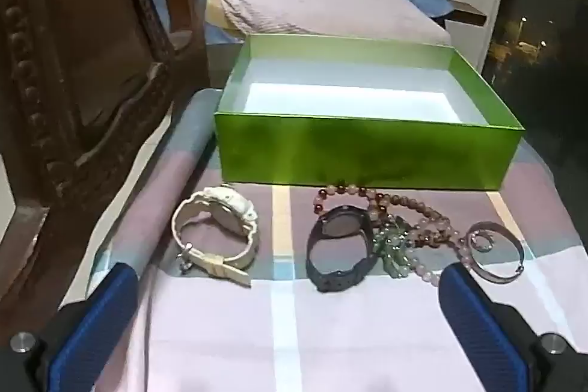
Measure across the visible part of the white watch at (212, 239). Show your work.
Actual size ≈ 6.4 cm
Opposite edges: (207, 272), (222, 185)
Size in the image = sqrt((222 - 207)^2 + (272 - 185)^2) = 88 px
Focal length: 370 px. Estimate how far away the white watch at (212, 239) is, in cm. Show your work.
Depth = focal length * actual size / size in the image = 370 * 6.4 / 88 = 26.9 cm
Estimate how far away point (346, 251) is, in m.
0.27
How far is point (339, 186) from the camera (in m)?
0.33
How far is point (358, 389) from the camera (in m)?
0.18
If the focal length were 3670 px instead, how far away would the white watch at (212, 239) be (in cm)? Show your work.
Depth = focal length * actual size / size in the image = 3670 * 6.4 / 88 = 266.9 cm
